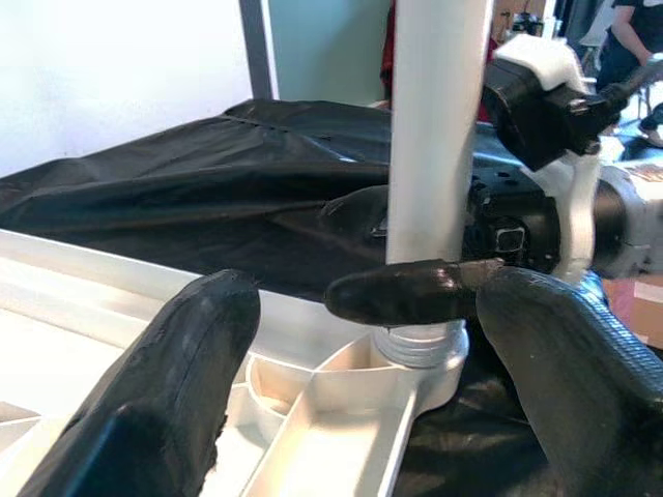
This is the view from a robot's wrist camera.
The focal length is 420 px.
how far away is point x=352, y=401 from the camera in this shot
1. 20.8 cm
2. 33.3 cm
1
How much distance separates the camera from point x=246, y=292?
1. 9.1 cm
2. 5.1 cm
1
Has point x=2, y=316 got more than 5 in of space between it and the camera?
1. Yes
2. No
1
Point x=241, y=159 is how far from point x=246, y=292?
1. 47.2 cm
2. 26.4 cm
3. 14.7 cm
1
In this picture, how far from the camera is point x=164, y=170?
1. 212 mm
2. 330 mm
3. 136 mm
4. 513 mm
4
